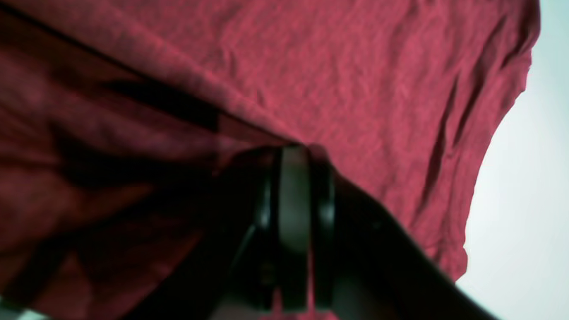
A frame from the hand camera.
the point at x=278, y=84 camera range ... 17.7 centimeters
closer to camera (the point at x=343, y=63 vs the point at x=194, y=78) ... the point at x=194, y=78
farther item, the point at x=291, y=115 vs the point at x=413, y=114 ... the point at x=413, y=114
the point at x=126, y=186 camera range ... 13.0 centimeters
